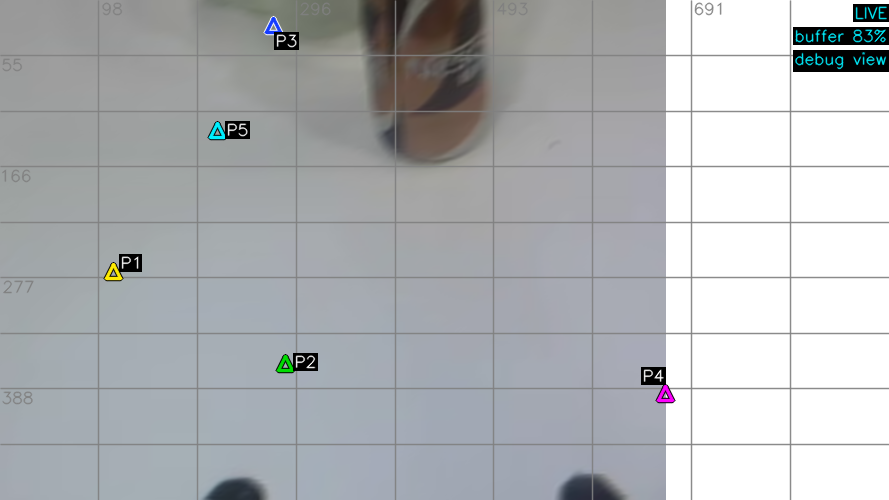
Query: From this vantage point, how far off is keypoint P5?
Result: 513 millimeters
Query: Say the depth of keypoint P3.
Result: 567 millimeters
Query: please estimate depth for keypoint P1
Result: 457 millimeters
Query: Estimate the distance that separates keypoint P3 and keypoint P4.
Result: 323 millimeters
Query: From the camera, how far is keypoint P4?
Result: 373 millimeters
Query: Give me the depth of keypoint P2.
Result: 408 millimeters
